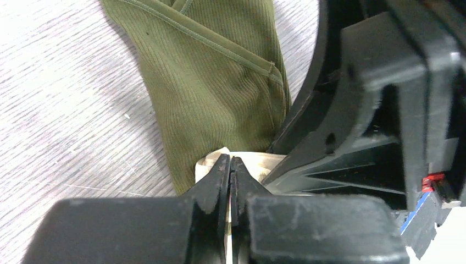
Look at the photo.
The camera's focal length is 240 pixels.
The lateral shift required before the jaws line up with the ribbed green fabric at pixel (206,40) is 1.4 cm left.
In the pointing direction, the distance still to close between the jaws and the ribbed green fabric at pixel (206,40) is 6.0 cm.
